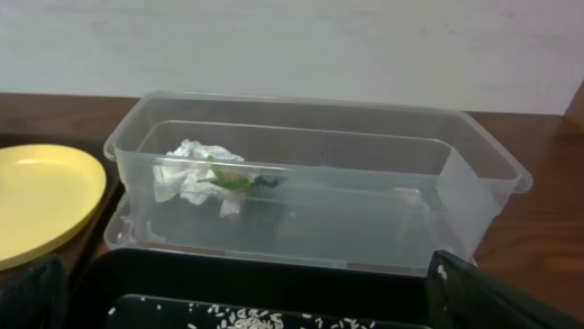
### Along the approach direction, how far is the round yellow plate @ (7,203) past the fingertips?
around 0.236 m

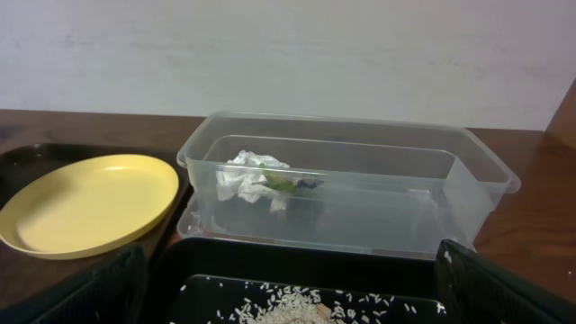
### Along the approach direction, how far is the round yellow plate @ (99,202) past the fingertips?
around 0.235 m

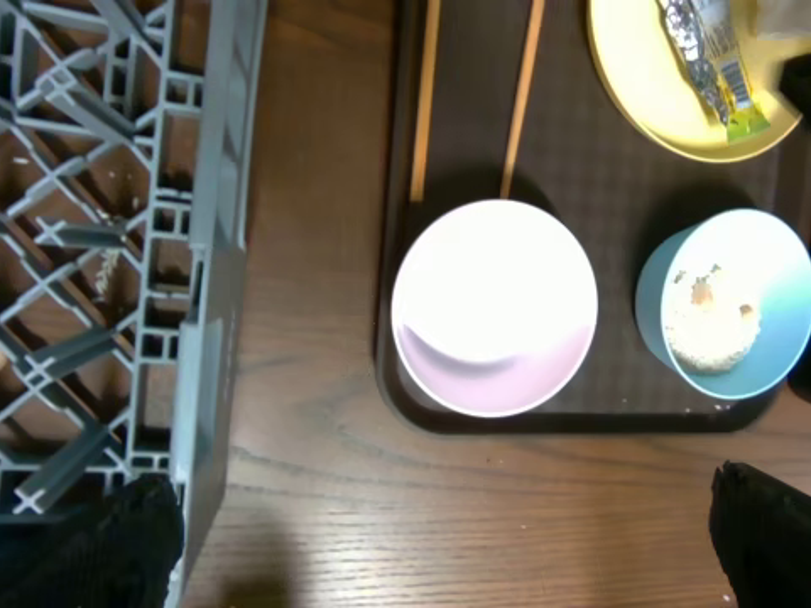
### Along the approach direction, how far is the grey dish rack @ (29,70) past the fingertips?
around 0.218 m

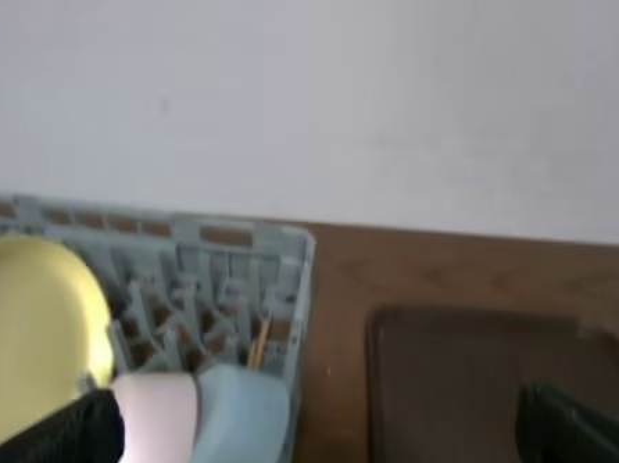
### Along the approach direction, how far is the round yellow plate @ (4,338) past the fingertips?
around 0.215 m

